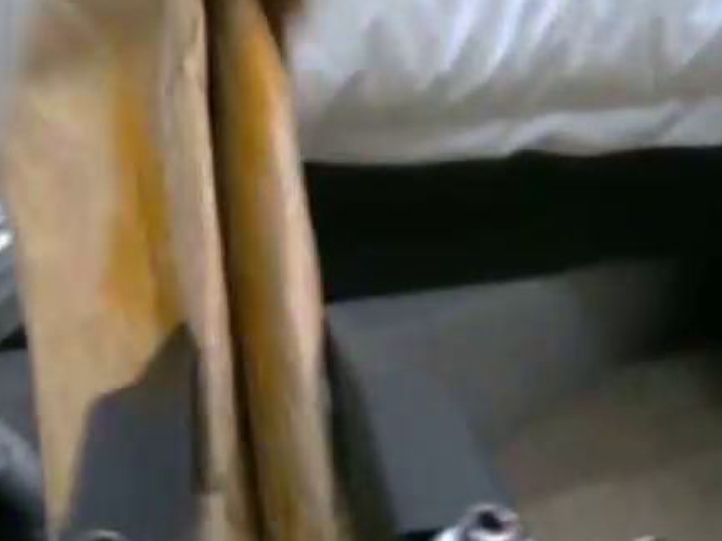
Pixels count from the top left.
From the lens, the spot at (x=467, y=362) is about 0.878 metres away.
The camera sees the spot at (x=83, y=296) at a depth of 0.133 metres.
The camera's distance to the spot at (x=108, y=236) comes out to 0.133 metres.
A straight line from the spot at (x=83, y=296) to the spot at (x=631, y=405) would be 1.092 metres long.
